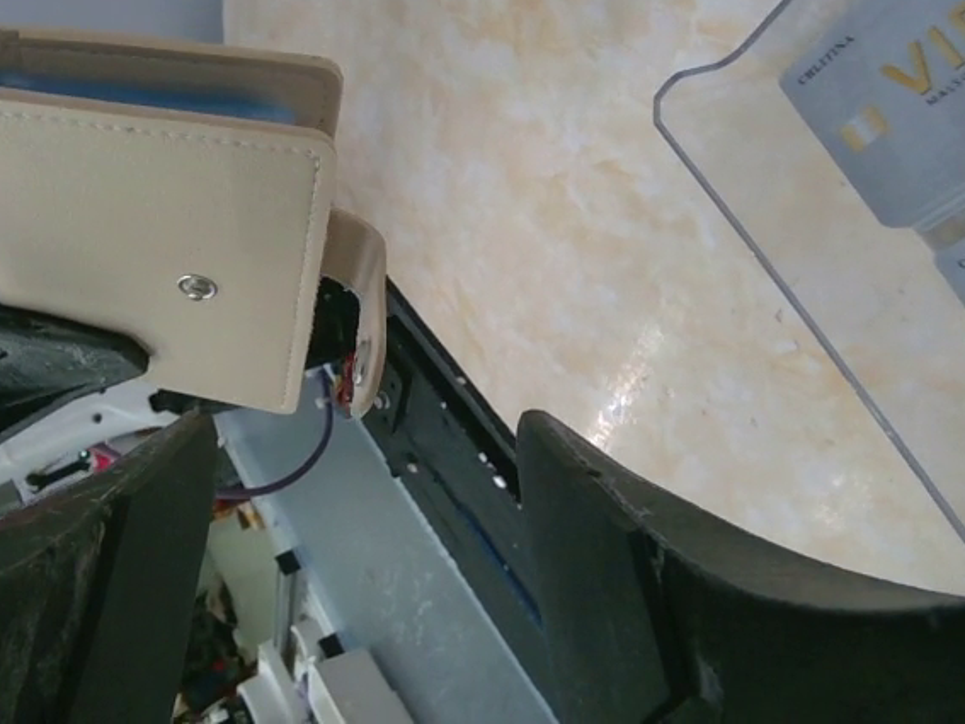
Question: Determine how far the end effector tips are from the silvery card near (955,72). A rough figure will do. Say it as you would aloud.
Answer: seventeen centimetres

Question: Report fingertip-to-card holder near (143,203) range. A rough figure will do. Say it as you would aloud.
Answer: six centimetres

